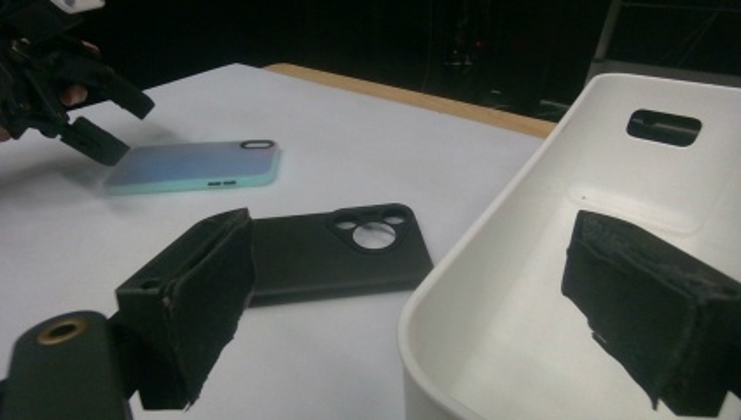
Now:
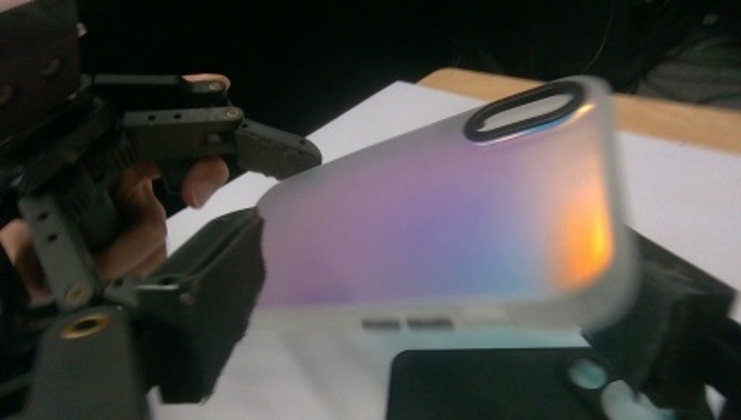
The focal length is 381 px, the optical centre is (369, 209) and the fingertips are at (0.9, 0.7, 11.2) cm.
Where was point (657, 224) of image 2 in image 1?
[430, 159]
